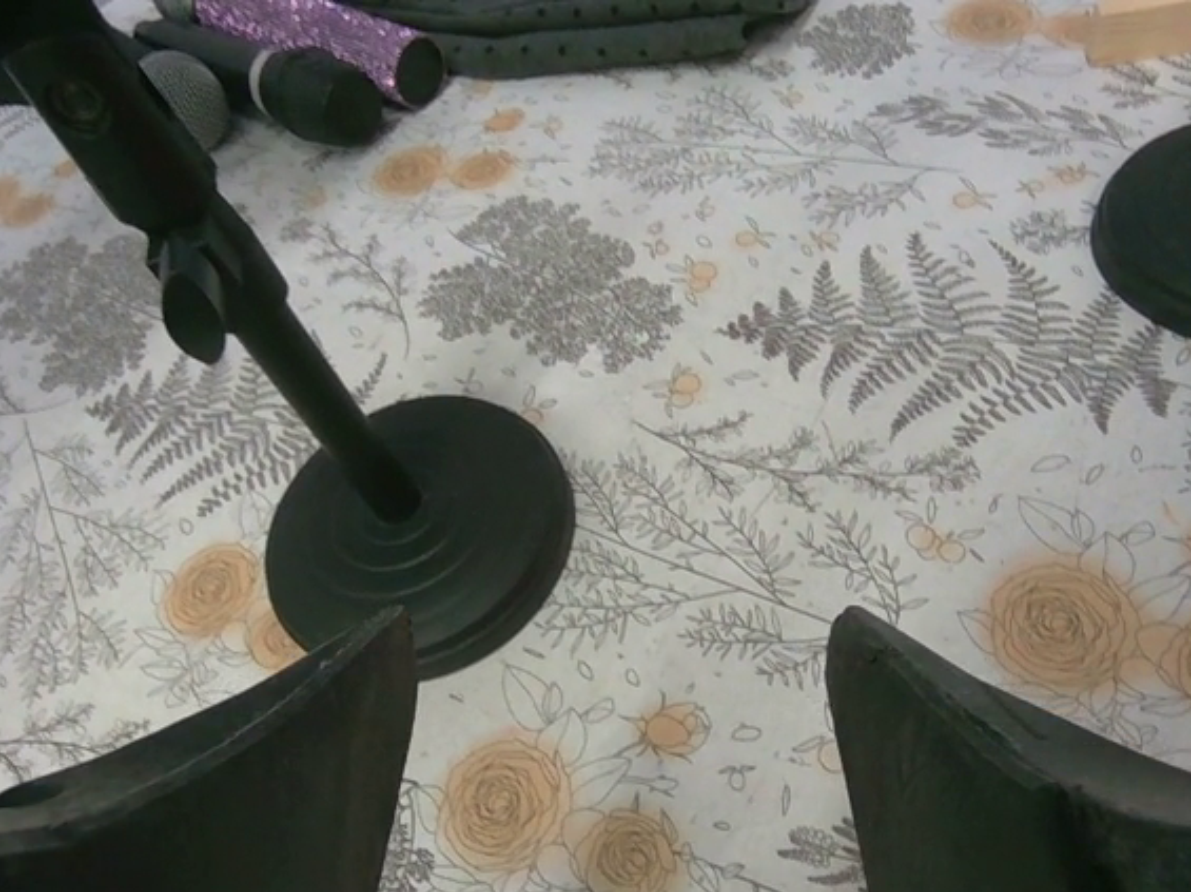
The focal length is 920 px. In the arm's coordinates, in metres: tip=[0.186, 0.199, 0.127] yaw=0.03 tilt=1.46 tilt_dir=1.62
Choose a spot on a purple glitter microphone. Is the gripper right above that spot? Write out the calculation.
Purple glitter microphone: at (395, 53)
Going straight down, the gripper lands at: (723, 829)
Gap right in the image ≈ -0.139 m
Gap up in the image ≈ 0.381 m
Image right, in the arm's axes = (cos(yaw), sin(yaw)) = (cos(0.03), sin(0.03)) = (1.000, 0.030)
Image up, in the arm's axes = (-sin(yaw), cos(yaw)) = (-0.030, 1.000)
Move = gap right × image right + gap up × image up = -0.139 × (1.000, 0.030) + 0.381 × (-0.030, 1.000) = (-0.150, 0.377) m
Goal = tip + move = (0.186, 0.199) + (-0.150, 0.377) = (0.036, 0.576) m
Length of the move = √((-0.150)² + 0.377²) = 0.406 m
Lined up (within 0.02 m)? 0.406 ≥ 0.02, so no
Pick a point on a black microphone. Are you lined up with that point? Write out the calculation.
Black microphone: at (302, 85)
Going straight down, the gripper lands at: (723, 829)
Gap right in the image ≈ -0.182 m
Gap up in the image ≈ 0.361 m
Image right, in the arm's axes = (cos(yaw), sin(yaw)) = (cos(0.03), sin(0.03)) = (1.000, 0.030)
Image up, in the arm's axes = (-sin(yaw), cos(yaw)) = (-0.030, 1.000)
Move = gap right × image right + gap up × image up = -0.182 × (1.000, 0.030) + 0.361 × (-0.030, 1.000) = (-0.193, 0.356) m
Goal = tip + move = (0.186, 0.199) + (-0.193, 0.356) = (-0.007, 0.555) m
Length of the move = √((-0.193)² + 0.356²) = 0.405 m
Lined up (within 0.02 m)? 0.405 ≥ 0.02, so no
